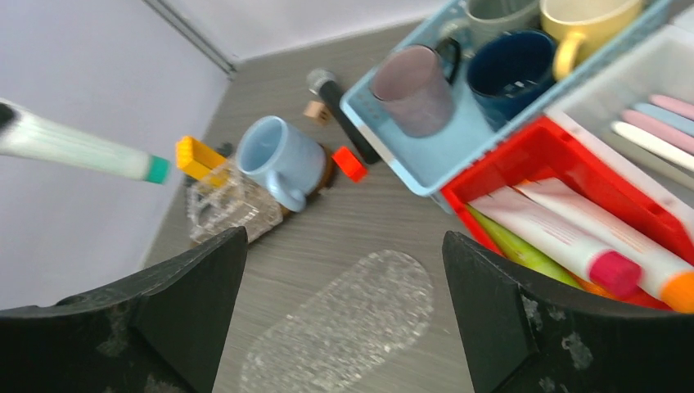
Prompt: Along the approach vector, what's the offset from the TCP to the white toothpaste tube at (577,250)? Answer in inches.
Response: 2.1

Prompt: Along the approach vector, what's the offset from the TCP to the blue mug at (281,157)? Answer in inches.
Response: 9.9

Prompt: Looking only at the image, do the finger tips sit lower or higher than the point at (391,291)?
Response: higher

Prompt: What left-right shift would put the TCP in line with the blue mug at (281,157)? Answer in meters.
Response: 0.087 to the left

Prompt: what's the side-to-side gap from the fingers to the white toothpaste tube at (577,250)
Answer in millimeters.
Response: 173 to the right

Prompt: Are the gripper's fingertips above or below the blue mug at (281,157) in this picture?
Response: below

